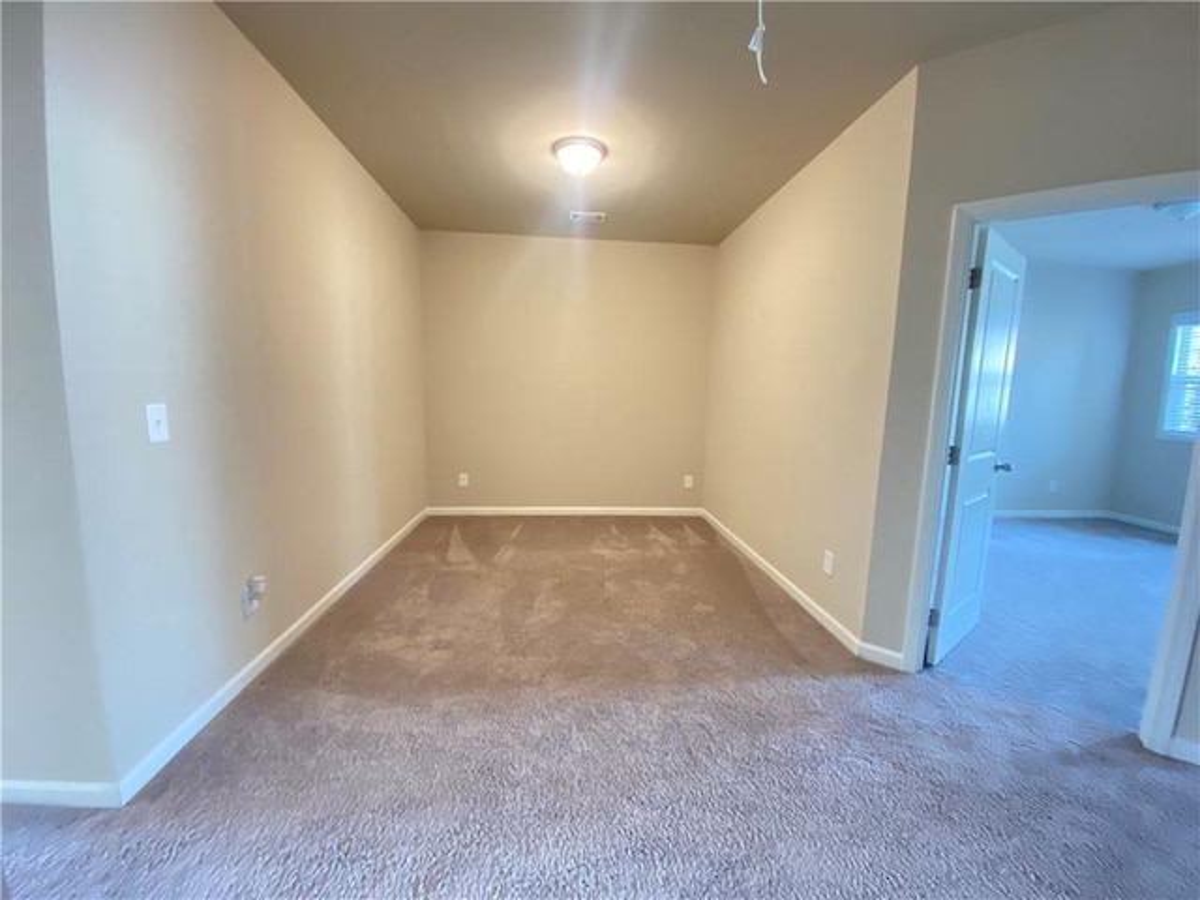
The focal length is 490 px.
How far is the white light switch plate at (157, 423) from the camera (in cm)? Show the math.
Edge pixels: (156, 402), (159, 443)
Actual span ≈ 13.1 cm
Span in pixels = √((159 − 156)² + (443 − 402)²) = 41 px
Distance from the camera = focal length × actual span ÷ span in pixels = 490 × 13.1 ÷ 41 = 156.6 cm
